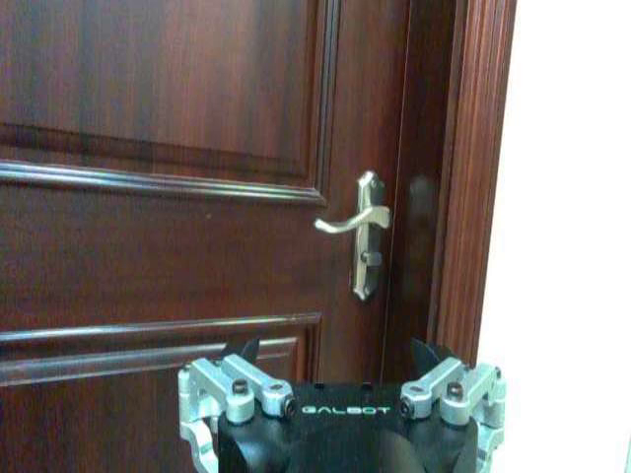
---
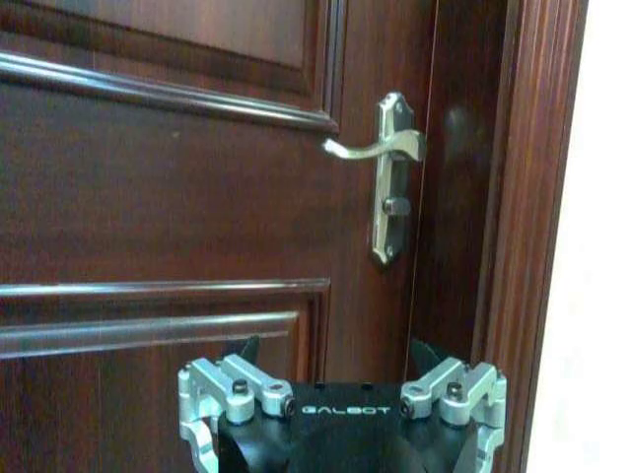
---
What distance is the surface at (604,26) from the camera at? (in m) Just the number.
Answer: 0.343
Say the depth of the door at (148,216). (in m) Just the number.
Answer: 0.292
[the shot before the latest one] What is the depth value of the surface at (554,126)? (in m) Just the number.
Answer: 0.484
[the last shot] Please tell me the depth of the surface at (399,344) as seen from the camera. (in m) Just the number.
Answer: 0.408
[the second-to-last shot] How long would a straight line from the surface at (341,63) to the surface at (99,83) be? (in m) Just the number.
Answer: 0.299
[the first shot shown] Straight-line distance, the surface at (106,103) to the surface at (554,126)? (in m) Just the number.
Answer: 0.610
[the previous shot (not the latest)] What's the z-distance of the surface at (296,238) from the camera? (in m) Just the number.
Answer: 0.457
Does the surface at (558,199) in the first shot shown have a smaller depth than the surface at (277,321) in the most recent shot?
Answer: no
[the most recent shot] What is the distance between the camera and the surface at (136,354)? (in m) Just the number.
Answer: 0.301
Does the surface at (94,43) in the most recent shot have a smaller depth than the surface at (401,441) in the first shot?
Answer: no
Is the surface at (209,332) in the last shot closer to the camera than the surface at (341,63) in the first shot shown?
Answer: yes
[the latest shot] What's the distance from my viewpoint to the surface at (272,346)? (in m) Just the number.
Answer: 0.351
